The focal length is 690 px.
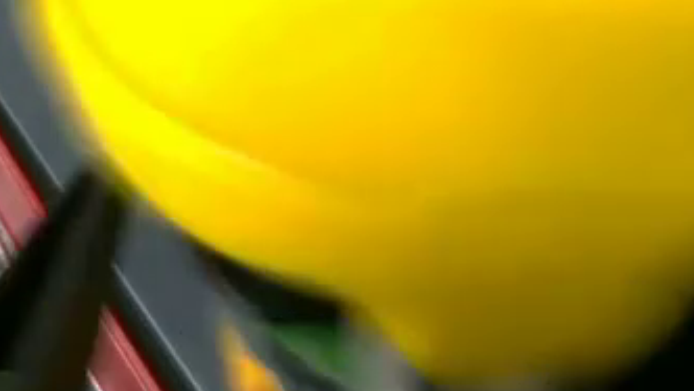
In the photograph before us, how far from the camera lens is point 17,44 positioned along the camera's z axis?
1.121 feet

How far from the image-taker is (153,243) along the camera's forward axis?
27.5 centimetres

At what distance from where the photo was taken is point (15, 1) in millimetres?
361

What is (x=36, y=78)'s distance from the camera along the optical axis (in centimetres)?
32.8
